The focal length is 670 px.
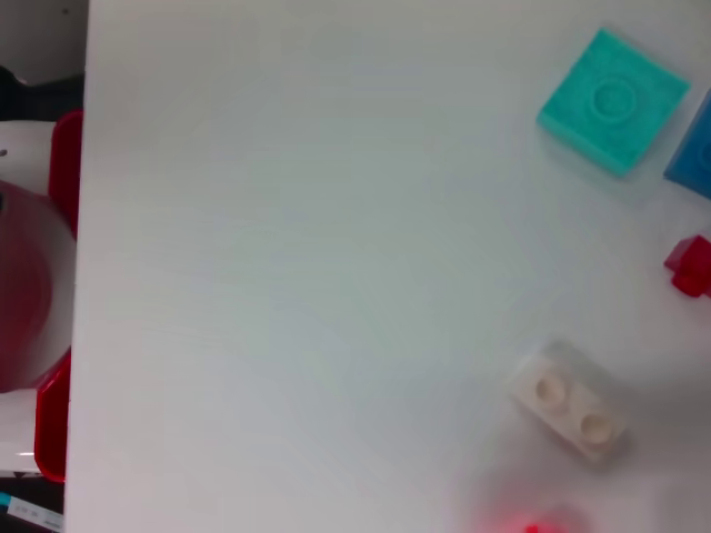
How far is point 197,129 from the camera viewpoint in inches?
8.84

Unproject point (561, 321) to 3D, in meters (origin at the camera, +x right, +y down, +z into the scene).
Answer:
(0.061, 0.016, 0.207)

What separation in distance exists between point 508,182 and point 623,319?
5.4cm

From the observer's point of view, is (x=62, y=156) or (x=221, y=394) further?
(x=62, y=156)

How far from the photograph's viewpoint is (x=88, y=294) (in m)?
0.221

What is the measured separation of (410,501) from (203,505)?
0.064m

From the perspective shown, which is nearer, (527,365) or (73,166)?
(527,365)

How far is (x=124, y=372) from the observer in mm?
217

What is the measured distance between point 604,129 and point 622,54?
0.023m

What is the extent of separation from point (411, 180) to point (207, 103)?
73mm

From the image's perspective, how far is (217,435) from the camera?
21.2 centimetres

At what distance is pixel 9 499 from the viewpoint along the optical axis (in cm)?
95.2

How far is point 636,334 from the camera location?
204mm

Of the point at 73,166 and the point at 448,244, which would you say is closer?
the point at 448,244

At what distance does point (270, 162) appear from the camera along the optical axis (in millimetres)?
221

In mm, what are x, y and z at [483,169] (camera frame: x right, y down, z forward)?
(39, -32, 214)

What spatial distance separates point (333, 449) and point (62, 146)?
586 millimetres

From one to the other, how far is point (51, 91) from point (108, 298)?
0.845 meters

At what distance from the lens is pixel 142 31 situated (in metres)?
0.231

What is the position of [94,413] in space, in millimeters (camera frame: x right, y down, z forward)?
(-85, 46, 216)

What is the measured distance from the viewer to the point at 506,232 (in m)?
0.211
